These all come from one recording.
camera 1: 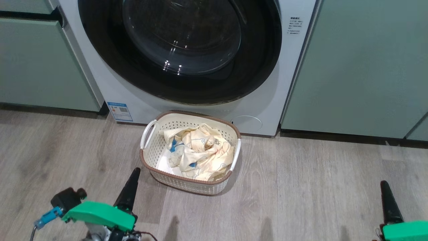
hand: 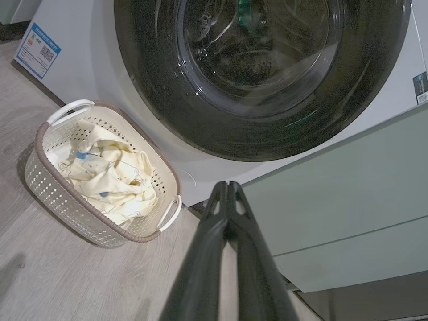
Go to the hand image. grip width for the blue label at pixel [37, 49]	0.076m
